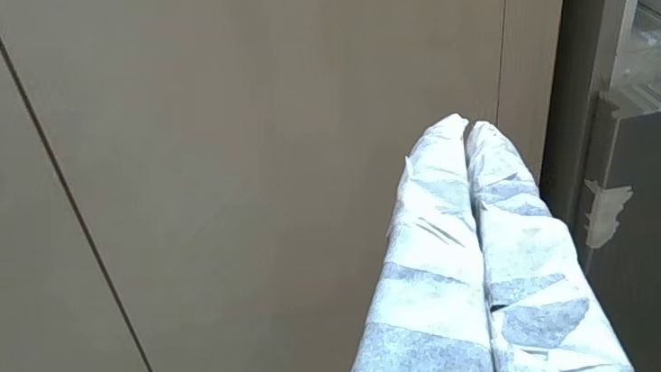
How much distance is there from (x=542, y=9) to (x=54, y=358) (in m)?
0.747

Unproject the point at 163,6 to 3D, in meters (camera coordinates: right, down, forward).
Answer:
(-0.149, -0.161, 0.552)

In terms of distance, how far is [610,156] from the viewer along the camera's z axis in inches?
24.91

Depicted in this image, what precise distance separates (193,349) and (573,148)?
0.589m

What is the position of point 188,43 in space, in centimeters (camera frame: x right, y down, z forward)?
(-13.3, -13.4, 57.8)

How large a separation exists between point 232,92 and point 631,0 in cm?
43.9

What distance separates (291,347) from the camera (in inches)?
35.42

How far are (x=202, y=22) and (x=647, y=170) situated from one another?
518 millimetres

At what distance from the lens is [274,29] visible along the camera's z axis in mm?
580

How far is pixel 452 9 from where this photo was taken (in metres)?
0.594

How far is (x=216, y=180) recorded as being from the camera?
686 millimetres

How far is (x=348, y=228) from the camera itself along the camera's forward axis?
0.764 metres

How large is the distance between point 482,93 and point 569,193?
19.2cm

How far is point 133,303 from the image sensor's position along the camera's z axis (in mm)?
787

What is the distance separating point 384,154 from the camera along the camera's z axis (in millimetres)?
698

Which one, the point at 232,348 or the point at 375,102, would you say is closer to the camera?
the point at 375,102

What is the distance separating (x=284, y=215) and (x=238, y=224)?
55 millimetres

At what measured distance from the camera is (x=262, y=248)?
0.762 m

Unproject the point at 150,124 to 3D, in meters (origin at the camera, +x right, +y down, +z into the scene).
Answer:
(-0.181, -0.062, 0.627)

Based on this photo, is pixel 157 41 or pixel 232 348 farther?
pixel 232 348

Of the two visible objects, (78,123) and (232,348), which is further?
(232,348)
